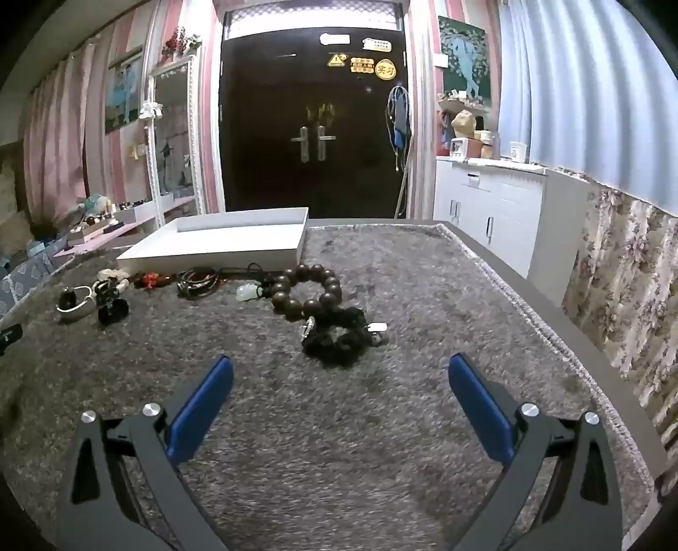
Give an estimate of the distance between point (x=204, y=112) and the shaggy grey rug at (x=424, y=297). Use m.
1.885
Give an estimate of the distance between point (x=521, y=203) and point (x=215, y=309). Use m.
1.013
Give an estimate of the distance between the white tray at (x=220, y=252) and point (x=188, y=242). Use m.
0.209
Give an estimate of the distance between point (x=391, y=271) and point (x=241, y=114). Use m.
1.902
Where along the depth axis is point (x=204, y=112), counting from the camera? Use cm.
135.6
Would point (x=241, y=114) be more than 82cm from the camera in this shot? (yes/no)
Yes
